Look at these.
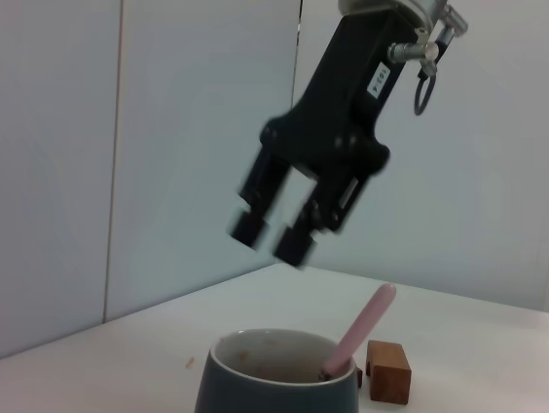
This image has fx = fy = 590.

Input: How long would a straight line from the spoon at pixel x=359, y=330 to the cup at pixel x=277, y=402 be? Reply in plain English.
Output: Between the spoon at pixel x=359, y=330 and the cup at pixel x=277, y=402, the distance is 7.7 cm.
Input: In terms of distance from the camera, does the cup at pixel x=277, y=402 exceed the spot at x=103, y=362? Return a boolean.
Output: false
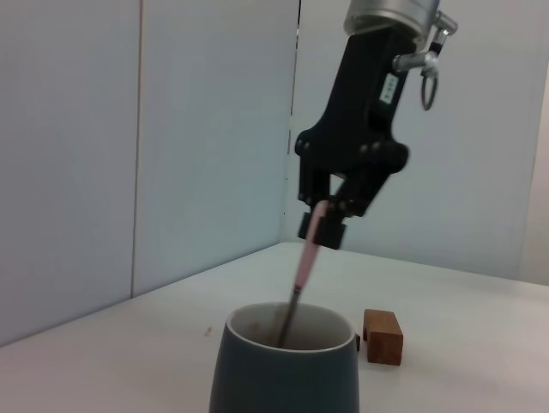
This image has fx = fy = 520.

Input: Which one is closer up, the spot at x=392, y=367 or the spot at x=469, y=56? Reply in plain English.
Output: Looking at the spot at x=392, y=367 and the spot at x=469, y=56, what sits nearer the lens is the spot at x=392, y=367.
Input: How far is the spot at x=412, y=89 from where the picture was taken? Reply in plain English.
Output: The distance between the lens and the spot at x=412, y=89 is 83.8 cm.
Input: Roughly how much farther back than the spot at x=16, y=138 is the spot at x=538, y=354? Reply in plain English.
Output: The depth of the spot at x=538, y=354 minus the depth of the spot at x=16, y=138 comes out to 7.3 cm.
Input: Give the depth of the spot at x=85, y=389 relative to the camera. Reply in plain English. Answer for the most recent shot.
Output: The spot at x=85, y=389 sits 40.0 cm from the camera.
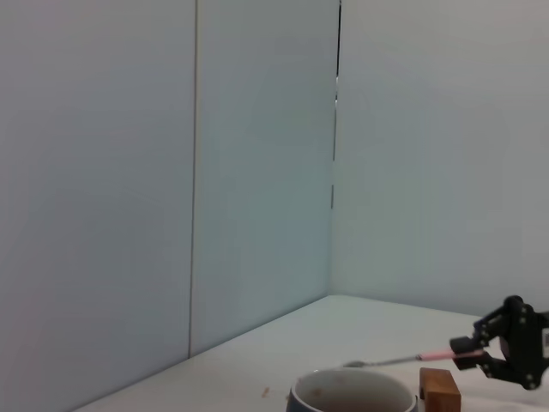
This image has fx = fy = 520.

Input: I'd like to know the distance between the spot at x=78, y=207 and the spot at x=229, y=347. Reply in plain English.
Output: The estimated distance from the spot at x=229, y=347 to the spot at x=78, y=207 is 28.6 cm.
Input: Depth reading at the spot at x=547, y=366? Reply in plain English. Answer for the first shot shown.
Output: As far as I can tell, the spot at x=547, y=366 is 58.3 cm from the camera.
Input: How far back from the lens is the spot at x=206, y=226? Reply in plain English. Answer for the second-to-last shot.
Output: The spot at x=206, y=226 lies at roughly 71.6 cm from the camera.
